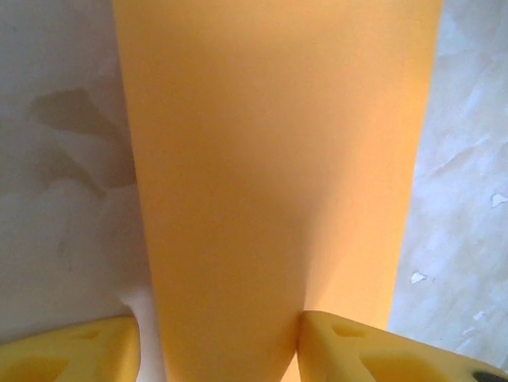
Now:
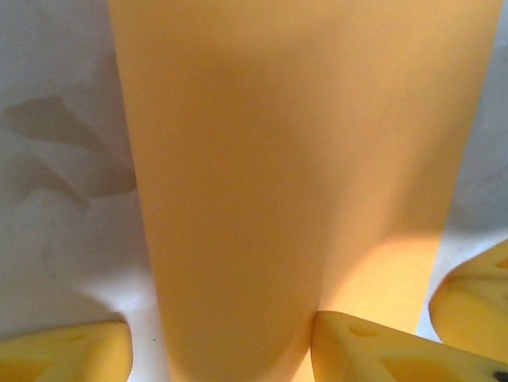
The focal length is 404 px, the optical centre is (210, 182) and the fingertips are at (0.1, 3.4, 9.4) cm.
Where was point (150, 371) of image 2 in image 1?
[155, 369]
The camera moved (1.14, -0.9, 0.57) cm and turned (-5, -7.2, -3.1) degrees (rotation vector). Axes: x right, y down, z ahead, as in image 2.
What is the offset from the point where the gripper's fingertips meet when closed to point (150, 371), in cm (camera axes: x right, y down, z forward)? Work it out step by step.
Match in image 1: (155, 369)
Lens distortion: small
Without the rotation = (155, 369) rotated by (5, 7.2, 3.1) degrees = (198, 324)
Parallax in x = 198 − 150 = 48 px
Pixels from centre = 198 − 210 = -12 px
Depth = (focal length × move right − pixels from centre × move ahead) ÷ parallax = (404 × 1.14 − (-12) × 0.57) ÷ 48 = (460.56 − (-6.84)) ÷ 48 = 467.4 ÷ 48 = 9.7 cm
Right of the camera = (x − centre x) × depth ÷ focal length = (150 − 210) × 9.7 ÷ 404 = -1.4 cm
Down from the camera = (y − centre y) × depth ÷ focal length = (371 − 182) × 9.7 ÷ 404 = 4.5 cm
From the fingertips = (right, down, depth) − fingertips = (-1.4, 4.5, 9.7) − (0.1, 3.4, 9.4) = (-1.5, 1.1, 0.3) cm
Is that point where the fingertips would close? maybe
